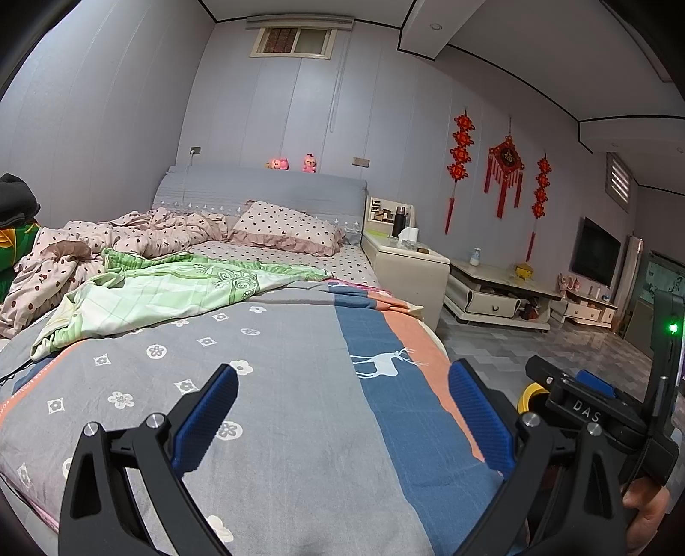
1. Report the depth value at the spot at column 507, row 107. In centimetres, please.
About 201.8 cm from the camera.
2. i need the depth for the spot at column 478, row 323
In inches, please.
Looks like 86.2 in.
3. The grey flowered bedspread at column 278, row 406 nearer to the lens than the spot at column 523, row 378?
Yes.
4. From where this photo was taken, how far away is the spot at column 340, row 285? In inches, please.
I'd say 37.1 in.
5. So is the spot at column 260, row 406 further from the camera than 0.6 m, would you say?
No.
